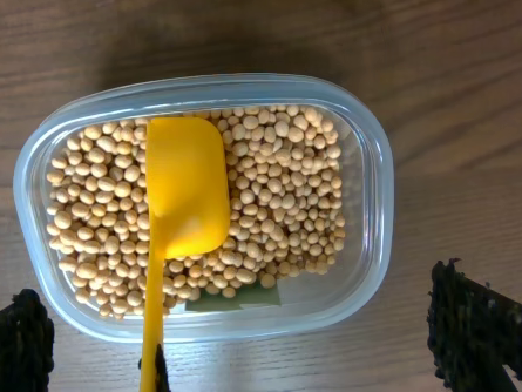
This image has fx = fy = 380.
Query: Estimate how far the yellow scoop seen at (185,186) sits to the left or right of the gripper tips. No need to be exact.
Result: Estimate: 17 millimetres to the left.
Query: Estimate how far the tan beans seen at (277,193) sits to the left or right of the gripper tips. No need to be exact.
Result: Estimate: 24 millimetres to the right.
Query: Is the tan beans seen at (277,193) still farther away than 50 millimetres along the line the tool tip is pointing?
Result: yes
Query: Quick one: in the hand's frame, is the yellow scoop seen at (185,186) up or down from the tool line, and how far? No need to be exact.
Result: Approximately 4 millimetres up.
